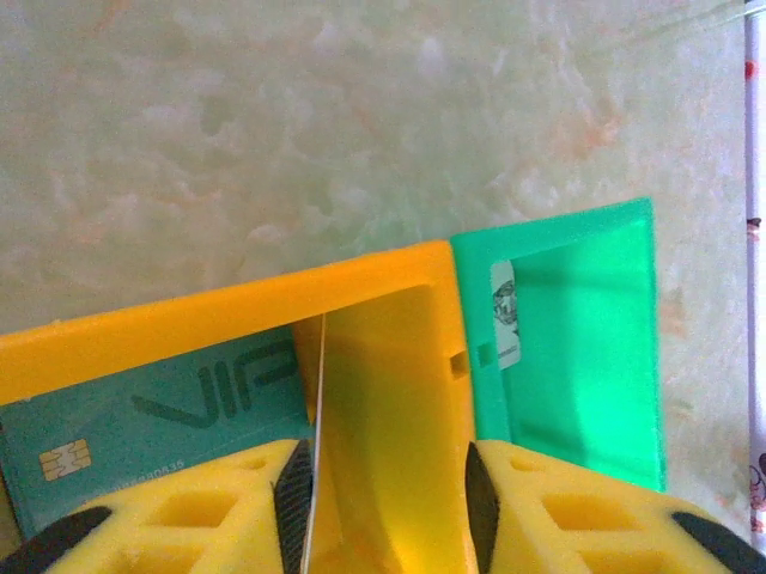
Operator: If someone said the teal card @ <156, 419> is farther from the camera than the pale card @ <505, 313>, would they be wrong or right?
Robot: Wrong.
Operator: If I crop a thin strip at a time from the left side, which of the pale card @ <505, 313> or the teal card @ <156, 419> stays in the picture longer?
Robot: The pale card.
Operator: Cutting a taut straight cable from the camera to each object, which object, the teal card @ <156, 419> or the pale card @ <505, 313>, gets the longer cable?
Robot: The pale card.
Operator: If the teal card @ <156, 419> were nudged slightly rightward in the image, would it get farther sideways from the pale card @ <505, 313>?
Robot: No.
